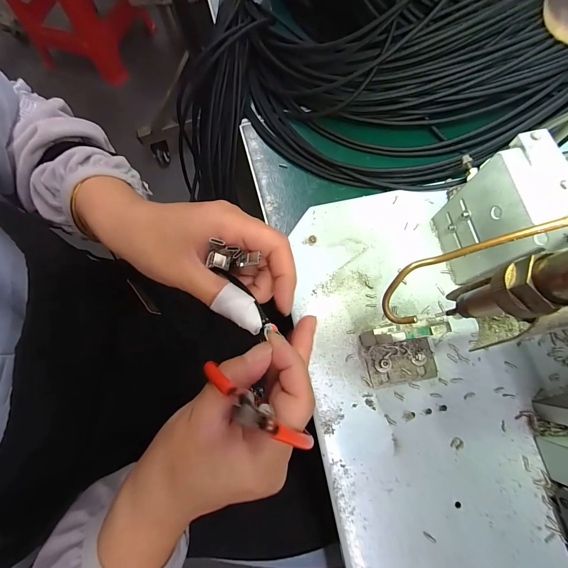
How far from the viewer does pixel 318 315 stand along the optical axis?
0.765 feet

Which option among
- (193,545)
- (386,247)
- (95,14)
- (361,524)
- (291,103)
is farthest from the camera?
(95,14)

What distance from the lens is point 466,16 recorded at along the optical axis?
0.732 ft

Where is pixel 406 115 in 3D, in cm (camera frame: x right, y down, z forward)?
(11.3, -15.5, 27.4)

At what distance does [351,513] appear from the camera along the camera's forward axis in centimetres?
19.8

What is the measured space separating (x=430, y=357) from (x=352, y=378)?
0.201 ft

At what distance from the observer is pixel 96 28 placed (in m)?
1.34

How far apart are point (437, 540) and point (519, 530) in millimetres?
55

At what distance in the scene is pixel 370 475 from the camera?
0.20m

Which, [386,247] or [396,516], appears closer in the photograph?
[396,516]

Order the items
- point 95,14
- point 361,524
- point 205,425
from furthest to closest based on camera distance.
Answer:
point 95,14, point 361,524, point 205,425

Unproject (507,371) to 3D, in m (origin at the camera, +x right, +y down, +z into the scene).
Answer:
(0.168, 0.065, 0.222)

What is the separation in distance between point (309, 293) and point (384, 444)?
0.12m

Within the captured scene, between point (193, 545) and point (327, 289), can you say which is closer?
point (327, 289)

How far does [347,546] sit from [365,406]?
87mm

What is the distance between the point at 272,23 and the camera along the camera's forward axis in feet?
0.89

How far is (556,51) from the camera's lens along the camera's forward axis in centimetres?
22.2

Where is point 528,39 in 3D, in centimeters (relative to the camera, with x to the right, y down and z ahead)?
(18.3, -18.4, 22.3)

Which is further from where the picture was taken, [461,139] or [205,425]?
[461,139]

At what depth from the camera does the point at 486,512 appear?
200mm

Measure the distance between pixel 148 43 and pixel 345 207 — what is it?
1703 mm

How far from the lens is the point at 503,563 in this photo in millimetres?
191

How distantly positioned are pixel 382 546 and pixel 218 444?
0.468ft
